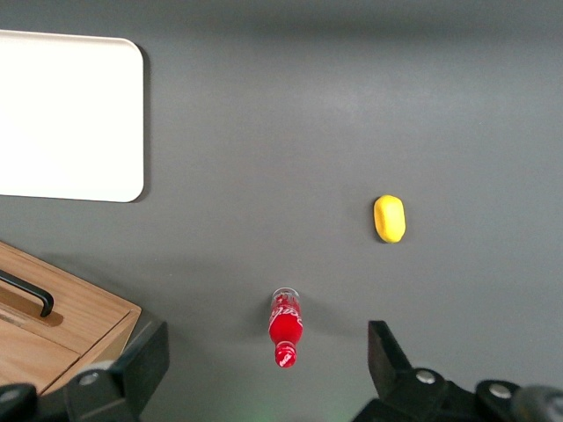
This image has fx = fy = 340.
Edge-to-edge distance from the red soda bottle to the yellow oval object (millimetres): 173 mm
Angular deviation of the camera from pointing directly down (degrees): 9°
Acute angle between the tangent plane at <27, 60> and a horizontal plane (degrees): 0°
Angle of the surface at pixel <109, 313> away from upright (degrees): 1°
